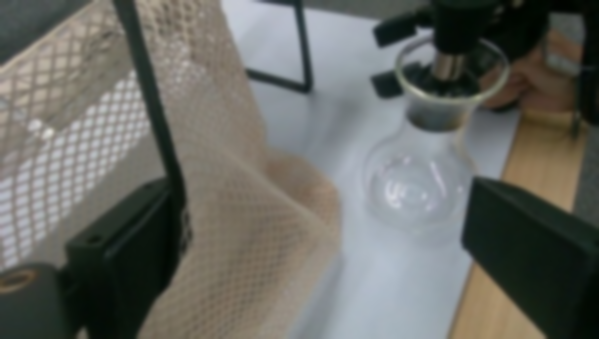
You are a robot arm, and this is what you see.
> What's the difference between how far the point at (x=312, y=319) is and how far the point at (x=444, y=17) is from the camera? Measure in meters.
0.099 m
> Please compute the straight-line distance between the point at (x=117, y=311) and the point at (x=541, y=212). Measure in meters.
0.093 m
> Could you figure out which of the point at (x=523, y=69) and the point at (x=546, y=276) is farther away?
The point at (x=523, y=69)
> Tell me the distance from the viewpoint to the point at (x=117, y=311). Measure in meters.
0.060 m
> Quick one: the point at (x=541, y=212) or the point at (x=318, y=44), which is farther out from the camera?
The point at (x=318, y=44)
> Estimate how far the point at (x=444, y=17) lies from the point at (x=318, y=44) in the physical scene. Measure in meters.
0.304 m
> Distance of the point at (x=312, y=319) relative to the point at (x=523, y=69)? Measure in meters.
0.259 m
